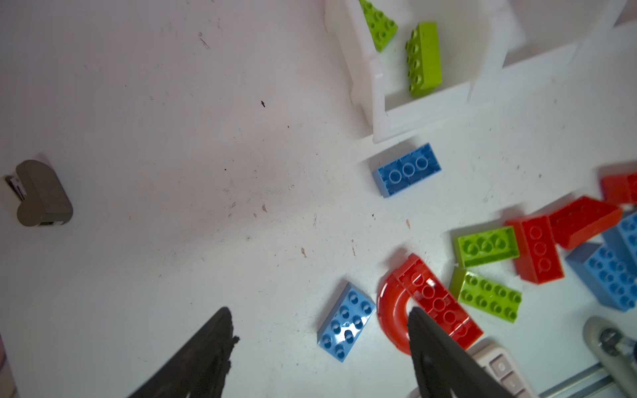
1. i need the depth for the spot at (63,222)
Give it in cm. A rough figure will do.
24
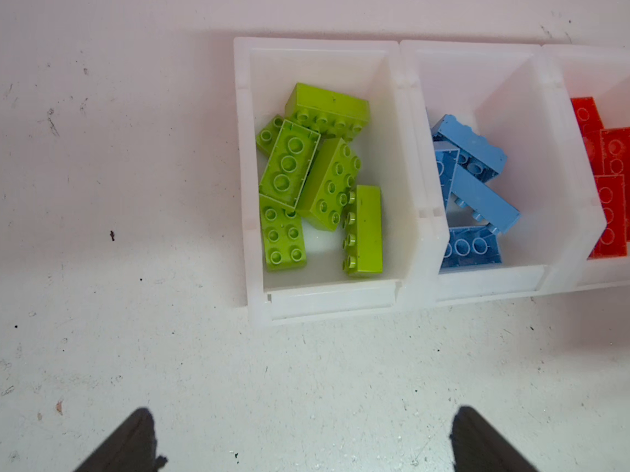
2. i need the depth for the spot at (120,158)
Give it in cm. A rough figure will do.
29
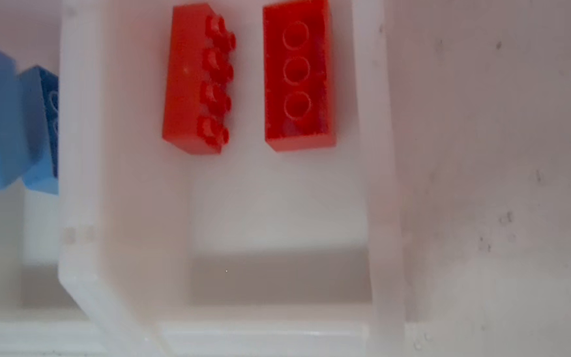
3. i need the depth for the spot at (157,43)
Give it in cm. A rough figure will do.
22
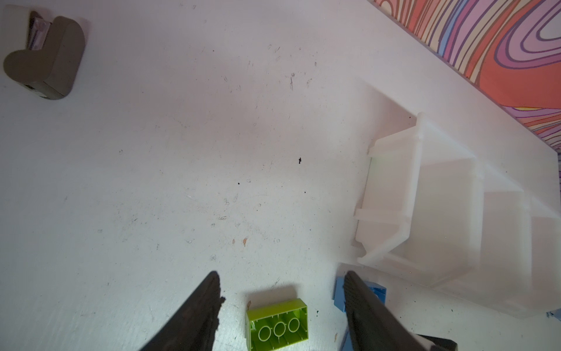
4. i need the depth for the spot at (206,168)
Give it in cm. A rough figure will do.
21
